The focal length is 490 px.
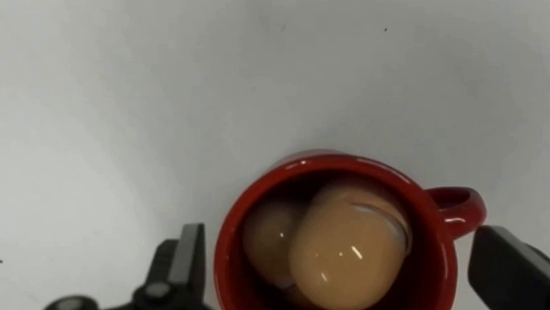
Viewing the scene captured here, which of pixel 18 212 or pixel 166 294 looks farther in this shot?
pixel 18 212

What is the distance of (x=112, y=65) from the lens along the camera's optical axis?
10.34 inches

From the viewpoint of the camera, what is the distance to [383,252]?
18.1cm

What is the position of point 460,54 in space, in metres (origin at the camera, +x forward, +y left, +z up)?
(0.253, -0.091, 0.049)

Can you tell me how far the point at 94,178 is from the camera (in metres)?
0.27

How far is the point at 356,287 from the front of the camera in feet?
0.59

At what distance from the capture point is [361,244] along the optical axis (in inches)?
7.06

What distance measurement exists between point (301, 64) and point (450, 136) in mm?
85

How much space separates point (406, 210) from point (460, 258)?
0.289 feet

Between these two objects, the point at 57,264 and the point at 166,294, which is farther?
the point at 57,264

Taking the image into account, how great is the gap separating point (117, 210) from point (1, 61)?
0.340 feet

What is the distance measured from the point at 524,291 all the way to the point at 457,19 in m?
0.16

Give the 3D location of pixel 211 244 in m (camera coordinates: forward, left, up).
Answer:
(0.270, 0.036, -0.050)

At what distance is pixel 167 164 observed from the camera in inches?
10.49

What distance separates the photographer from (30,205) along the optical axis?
0.27 metres

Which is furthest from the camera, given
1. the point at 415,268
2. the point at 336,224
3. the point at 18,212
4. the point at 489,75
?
the point at 18,212

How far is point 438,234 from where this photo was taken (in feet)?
0.60

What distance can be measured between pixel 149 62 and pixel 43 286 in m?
0.15

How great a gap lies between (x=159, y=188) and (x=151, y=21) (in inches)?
3.51

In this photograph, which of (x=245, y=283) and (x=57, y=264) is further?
(x=57, y=264)

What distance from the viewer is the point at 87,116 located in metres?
0.27

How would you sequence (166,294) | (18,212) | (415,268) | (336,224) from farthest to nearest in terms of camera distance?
(18,212) > (415,268) > (336,224) > (166,294)

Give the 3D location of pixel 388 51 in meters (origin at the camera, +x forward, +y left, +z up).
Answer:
(0.255, -0.057, 0.052)
